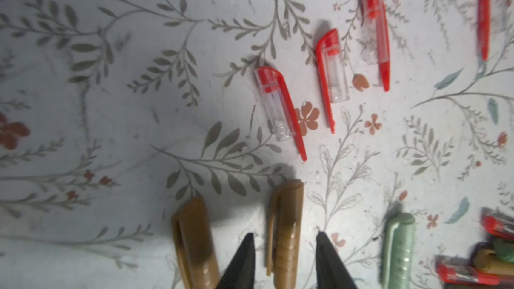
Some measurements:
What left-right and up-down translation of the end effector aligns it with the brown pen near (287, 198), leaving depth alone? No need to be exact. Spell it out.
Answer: right zero centimetres; up one centimetre
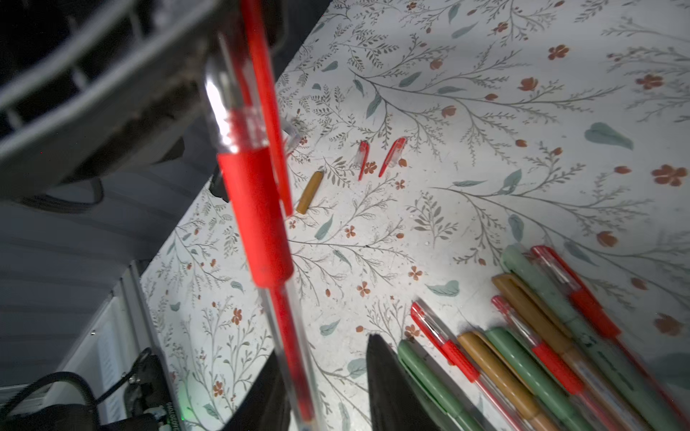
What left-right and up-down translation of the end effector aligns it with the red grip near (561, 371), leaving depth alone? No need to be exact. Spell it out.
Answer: right fifteen centimetres; down seven centimetres
